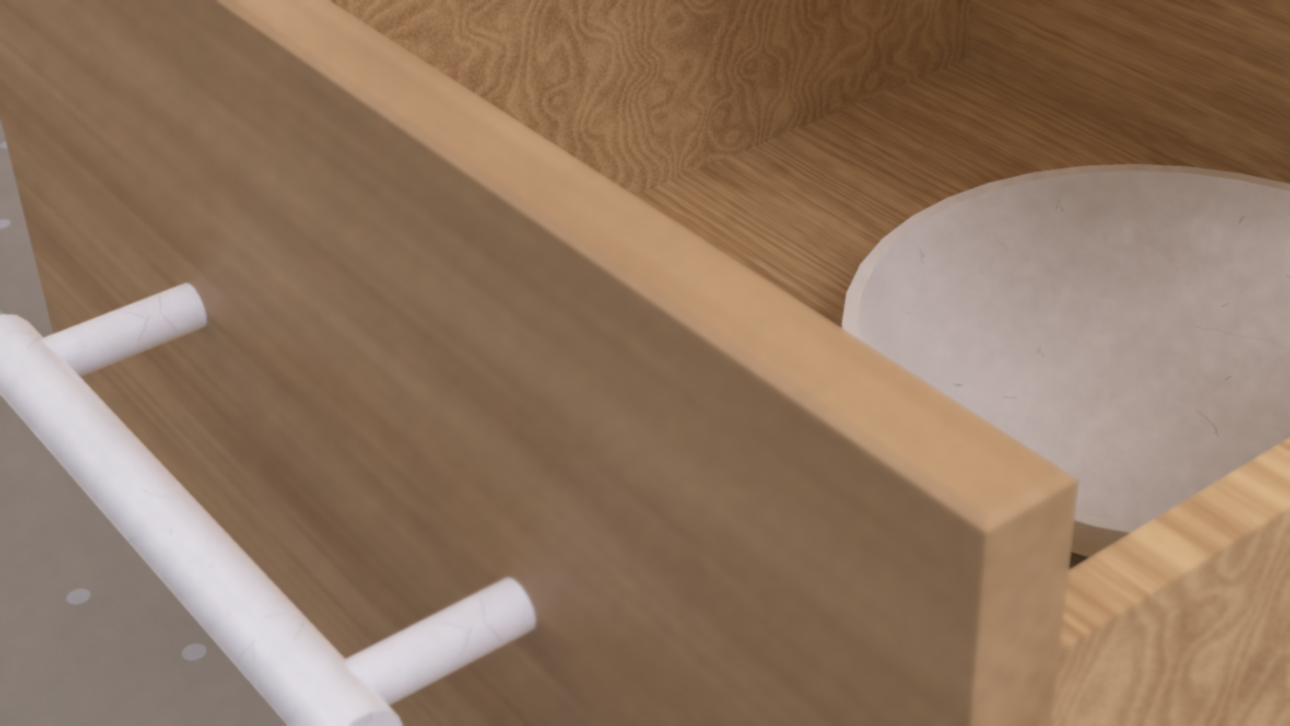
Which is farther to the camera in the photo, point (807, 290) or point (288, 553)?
point (807, 290)

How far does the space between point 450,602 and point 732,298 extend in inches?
3.93

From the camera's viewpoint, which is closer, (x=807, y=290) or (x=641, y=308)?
(x=641, y=308)

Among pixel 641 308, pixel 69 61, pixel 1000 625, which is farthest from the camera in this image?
pixel 69 61

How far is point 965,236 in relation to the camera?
16.91 inches

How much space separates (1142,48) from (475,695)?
27.6 centimetres

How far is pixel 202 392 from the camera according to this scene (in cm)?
35.3

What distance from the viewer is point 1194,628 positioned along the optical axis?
0.719 ft

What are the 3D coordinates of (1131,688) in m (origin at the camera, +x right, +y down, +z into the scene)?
(0.052, 0.035, 0.216)

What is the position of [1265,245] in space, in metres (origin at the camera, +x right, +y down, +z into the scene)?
(0.133, -0.025, 0.430)

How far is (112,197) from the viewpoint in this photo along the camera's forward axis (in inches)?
13.87

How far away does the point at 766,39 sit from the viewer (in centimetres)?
49.6

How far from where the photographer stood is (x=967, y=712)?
19.4 cm

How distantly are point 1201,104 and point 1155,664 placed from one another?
296 mm

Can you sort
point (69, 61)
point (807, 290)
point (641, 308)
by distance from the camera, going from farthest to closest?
point (807, 290) → point (69, 61) → point (641, 308)

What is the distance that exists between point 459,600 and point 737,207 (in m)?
0.214

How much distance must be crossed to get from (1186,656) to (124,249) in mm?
211

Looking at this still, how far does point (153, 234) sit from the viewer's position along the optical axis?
1.121 ft

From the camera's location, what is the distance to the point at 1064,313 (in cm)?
43.1

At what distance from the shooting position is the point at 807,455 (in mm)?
200

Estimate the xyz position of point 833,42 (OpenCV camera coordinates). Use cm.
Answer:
(4.8, -8.2, 51.2)

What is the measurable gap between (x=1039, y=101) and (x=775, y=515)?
339mm
